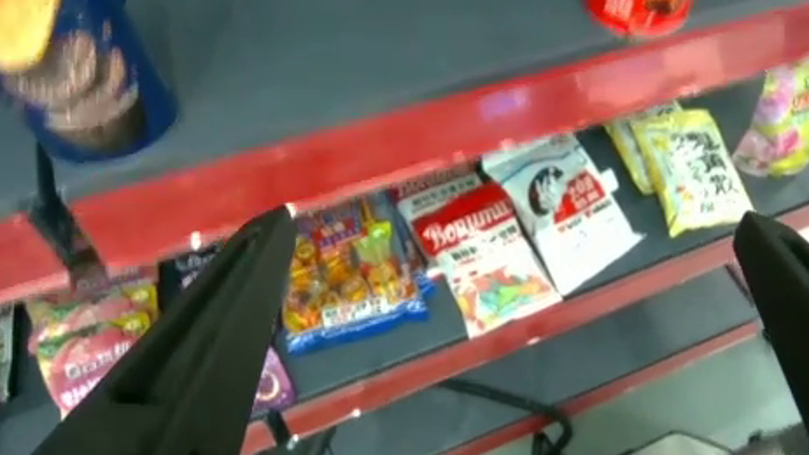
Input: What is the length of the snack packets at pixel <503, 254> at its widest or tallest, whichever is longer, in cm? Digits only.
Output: 16.5
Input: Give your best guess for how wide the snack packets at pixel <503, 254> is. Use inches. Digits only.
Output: 4.2
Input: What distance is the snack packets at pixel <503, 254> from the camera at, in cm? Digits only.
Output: 69.8
